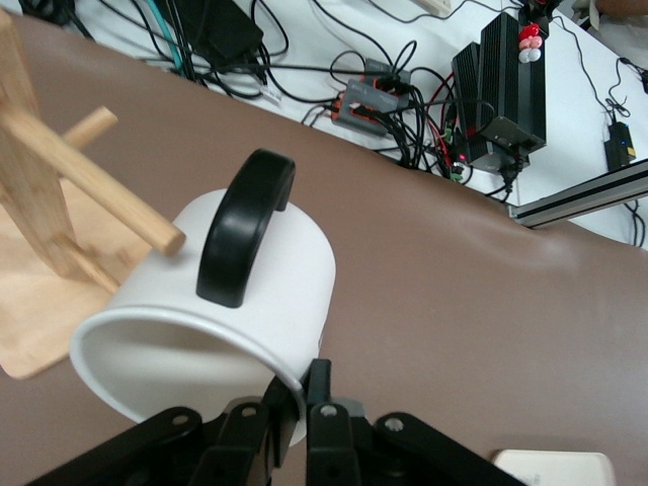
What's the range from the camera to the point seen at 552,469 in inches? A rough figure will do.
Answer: About 26 inches
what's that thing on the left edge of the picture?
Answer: it's a light wooden stand with round pegs sticking out.
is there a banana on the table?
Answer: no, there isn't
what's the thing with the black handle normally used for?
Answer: drinking hot drinks
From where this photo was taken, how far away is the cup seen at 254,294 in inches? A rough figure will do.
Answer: About 5 inches
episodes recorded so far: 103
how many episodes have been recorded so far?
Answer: 103 episodes have been recorded so far.
